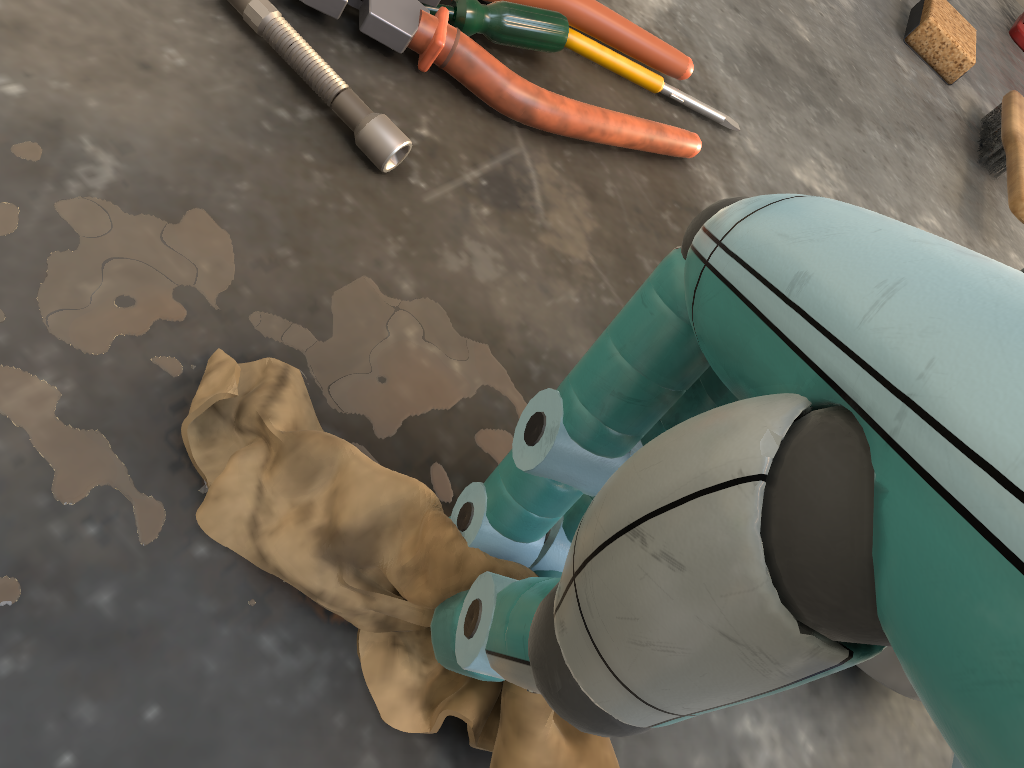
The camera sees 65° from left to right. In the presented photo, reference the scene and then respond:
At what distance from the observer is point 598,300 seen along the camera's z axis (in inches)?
12.25

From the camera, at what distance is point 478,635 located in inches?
6.37

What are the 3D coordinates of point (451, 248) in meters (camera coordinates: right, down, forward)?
(-0.021, -0.047, 0.282)

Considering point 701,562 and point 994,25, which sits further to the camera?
point 994,25

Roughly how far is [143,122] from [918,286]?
0.224 meters

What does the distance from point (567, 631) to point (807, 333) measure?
0.054 m

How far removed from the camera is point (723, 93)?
0.473 metres

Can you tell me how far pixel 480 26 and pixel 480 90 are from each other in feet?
0.133

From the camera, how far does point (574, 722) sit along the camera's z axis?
126 millimetres

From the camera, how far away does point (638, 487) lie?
100 mm

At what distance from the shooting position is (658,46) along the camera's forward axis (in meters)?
0.412

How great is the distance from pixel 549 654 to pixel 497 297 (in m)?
0.173

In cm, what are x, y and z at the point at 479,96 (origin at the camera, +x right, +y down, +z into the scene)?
(-1.3, -11.8, 33.1)

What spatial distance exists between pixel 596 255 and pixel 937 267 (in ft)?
0.779

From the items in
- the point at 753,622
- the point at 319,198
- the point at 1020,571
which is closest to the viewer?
the point at 1020,571

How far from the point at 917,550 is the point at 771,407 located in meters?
0.025

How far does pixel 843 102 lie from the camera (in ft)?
1.894

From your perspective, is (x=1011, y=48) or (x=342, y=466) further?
(x=1011, y=48)

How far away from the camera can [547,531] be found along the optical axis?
0.182 metres

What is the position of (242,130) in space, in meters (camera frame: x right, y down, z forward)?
(-0.086, -0.081, 0.258)

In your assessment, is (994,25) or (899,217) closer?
(899,217)

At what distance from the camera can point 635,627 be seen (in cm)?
10.1

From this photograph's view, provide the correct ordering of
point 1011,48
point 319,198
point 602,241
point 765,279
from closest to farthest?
point 765,279 → point 319,198 → point 602,241 → point 1011,48
